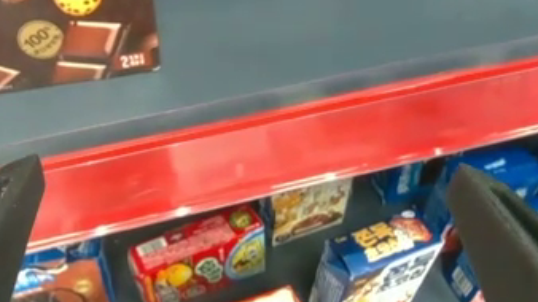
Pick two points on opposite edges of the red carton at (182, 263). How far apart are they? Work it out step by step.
True size ≈ 15.8 cm
Edges: (136, 281), (263, 233)
Apparent size = √((263 − 136)² + (281 − 233)²) = 136 px
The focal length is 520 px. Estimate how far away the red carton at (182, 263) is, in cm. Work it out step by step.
Depth = focal length × true size / apparent size = 520 × 15.8 / 136 = 60.4 cm
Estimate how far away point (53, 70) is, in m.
0.260
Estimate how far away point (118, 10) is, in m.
0.244
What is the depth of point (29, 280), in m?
0.571
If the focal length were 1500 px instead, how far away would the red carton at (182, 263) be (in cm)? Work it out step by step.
Depth = focal length × true size / apparent size = 1500 × 15.8 / 136 = 174.3 cm
